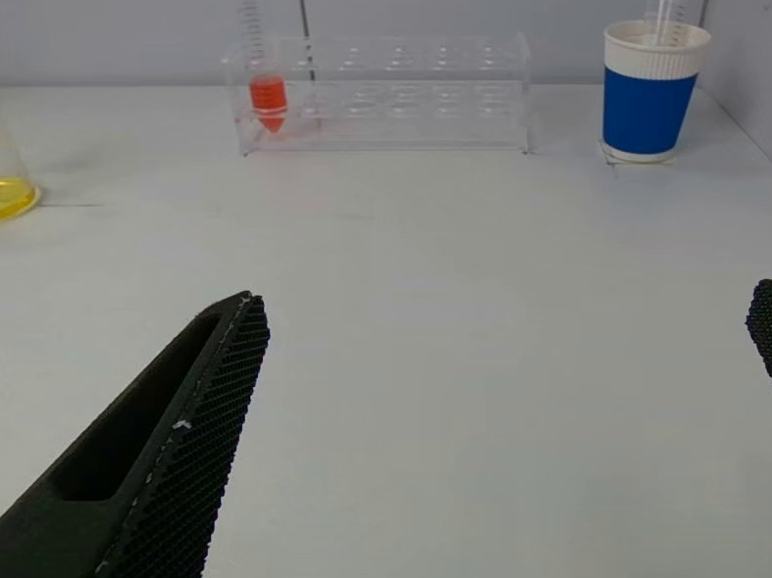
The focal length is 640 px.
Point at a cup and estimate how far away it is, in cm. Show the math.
Position in the image: (652, 71)
Edge pixels: (655, 162), (657, 45)
Apparent size = √((657 - 655)² + (162 - 45)²) = 117 px
True size ≈ 8.9 cm
Depth = focal length × true size / apparent size = 640 × 8.9 / 117 = 48.7 cm
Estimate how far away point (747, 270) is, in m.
0.39
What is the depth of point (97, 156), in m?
0.52
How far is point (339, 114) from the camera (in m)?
0.53
